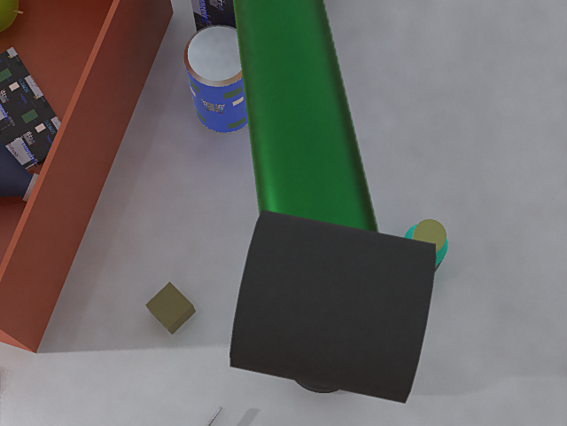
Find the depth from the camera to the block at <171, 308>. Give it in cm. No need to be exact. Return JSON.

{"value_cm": 94}

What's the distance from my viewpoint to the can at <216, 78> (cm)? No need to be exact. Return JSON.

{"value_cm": 92}

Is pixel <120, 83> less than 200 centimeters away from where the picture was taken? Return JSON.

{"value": true}

